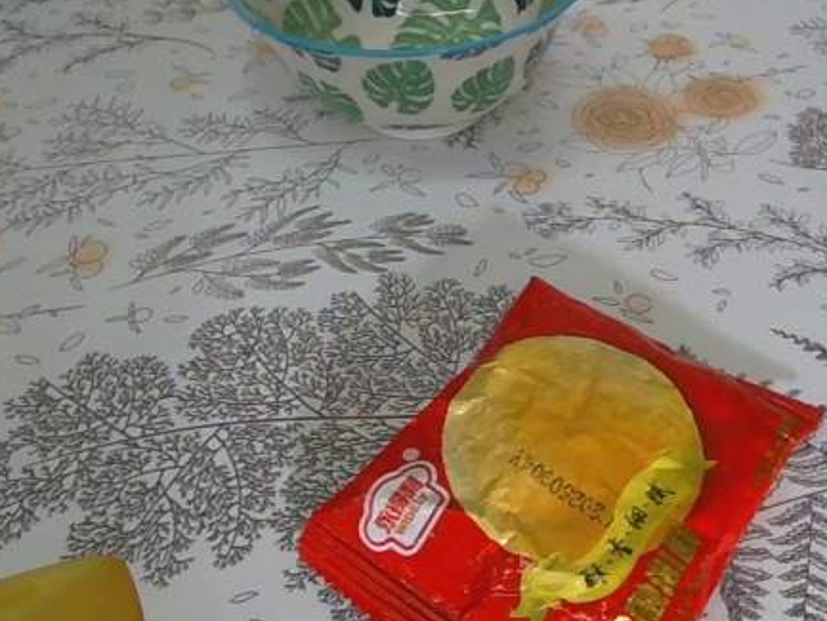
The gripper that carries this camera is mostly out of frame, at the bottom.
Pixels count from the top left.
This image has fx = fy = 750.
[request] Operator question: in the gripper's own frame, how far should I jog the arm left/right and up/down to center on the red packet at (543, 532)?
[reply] Right 0.8 centimeters, down 3.8 centimeters.
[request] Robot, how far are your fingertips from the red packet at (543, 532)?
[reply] Roughly 6.6 centimeters.
